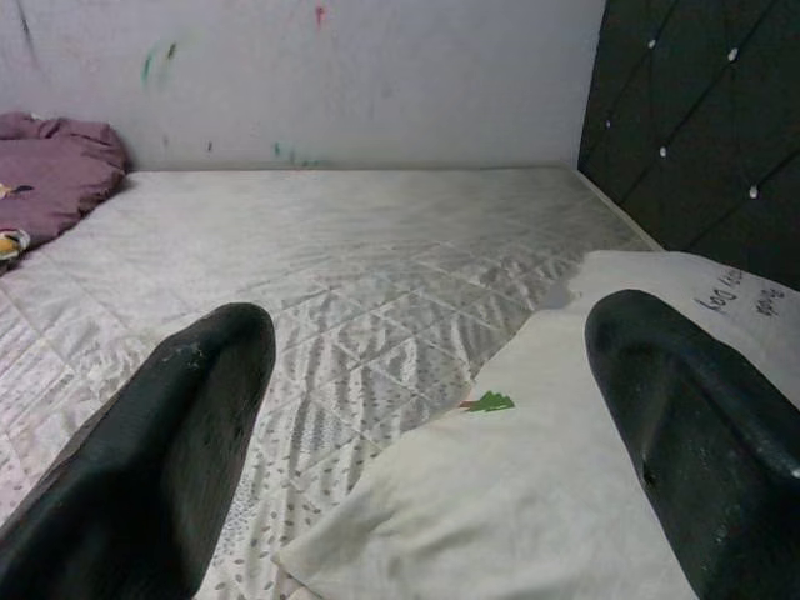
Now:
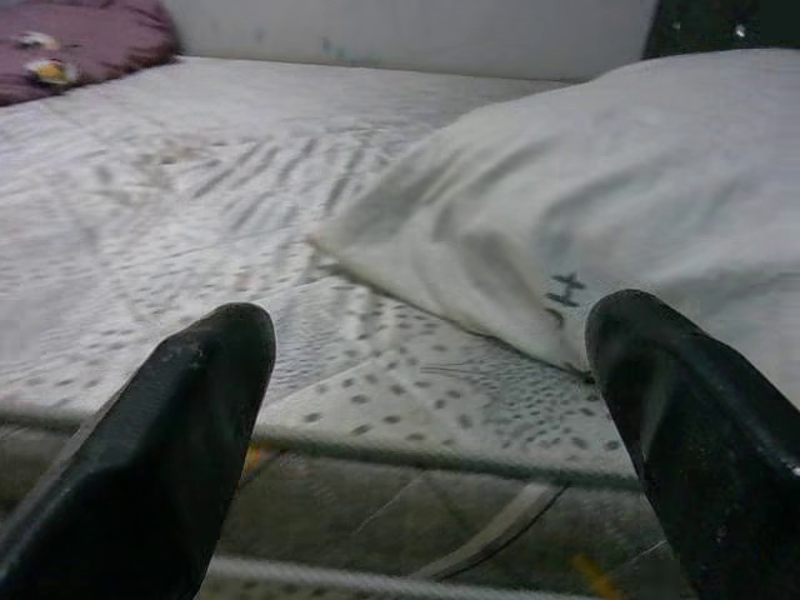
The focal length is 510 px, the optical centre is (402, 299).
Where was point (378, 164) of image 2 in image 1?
[336, 363]
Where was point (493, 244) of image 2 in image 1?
out of view
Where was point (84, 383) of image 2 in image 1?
out of view
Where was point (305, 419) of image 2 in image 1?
out of view
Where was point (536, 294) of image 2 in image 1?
out of view
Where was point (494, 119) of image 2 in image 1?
[434, 465]
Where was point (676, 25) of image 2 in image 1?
[608, 124]
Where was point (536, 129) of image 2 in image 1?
[470, 502]
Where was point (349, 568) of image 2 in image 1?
out of view
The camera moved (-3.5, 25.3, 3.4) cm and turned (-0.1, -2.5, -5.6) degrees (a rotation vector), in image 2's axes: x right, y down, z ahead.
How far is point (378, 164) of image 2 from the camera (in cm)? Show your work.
In image 1: (336, 363)
Lens distortion: small
With the camera's turn undone = (336, 363) rotated by (0.1, 2.5, 5.6) degrees = (353, 356)
Parallax in y = 356 - 164 = 192 px
Pixels from centre = 356 - 299 = 57 px
Depth = (focal length * move down - pixels from centre * move ahead) / parallax = (510 * 25.3 - 57 * 3.4) / 192 = (12903 - 193.8) / 192 = 12709.2 / 192 = 66.2 cm
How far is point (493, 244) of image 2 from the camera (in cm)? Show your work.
In image 1: out of view, so can't triangulate
Depth ~ 31.0 cm
